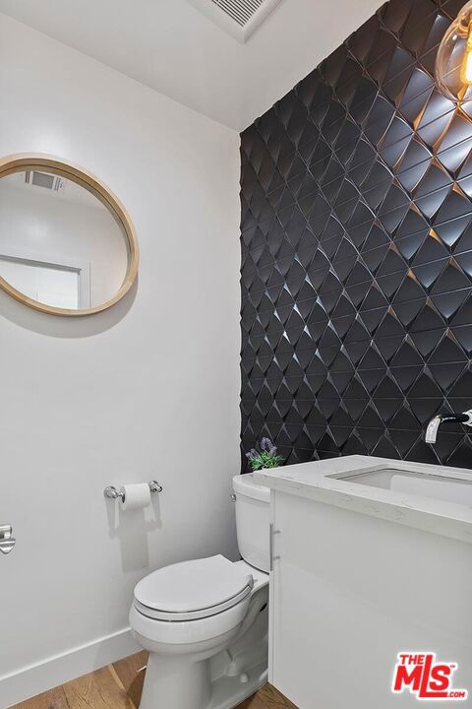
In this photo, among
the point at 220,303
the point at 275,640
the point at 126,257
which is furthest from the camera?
the point at 220,303

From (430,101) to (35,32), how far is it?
158 cm

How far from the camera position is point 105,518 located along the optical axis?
63.7 inches

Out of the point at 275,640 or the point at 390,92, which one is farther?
the point at 390,92

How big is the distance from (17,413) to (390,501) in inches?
51.9

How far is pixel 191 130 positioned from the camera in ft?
6.72

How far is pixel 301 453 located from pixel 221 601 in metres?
0.69

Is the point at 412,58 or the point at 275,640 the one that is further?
the point at 412,58

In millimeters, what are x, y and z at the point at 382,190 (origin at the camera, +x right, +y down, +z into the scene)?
(556, -623, 1469)

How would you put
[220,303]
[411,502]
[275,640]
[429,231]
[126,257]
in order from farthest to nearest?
[220,303] → [126,257] → [429,231] → [275,640] → [411,502]

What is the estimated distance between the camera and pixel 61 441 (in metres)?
1.55

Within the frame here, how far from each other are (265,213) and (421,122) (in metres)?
0.85

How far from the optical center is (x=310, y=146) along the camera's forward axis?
70.1 inches

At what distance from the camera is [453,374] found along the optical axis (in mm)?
1244

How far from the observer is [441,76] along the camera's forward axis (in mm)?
1079

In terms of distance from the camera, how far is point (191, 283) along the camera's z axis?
1988 mm

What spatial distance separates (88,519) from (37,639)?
43 cm

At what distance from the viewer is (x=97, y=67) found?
1.74 m

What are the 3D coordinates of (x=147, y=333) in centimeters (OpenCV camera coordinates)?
(-42, -10, 181)

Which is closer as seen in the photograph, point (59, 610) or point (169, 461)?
point (59, 610)

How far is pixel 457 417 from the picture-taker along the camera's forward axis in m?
1.07

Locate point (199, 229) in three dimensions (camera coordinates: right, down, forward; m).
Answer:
(-0.19, -0.66, 2.04)

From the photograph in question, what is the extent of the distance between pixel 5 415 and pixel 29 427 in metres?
0.10
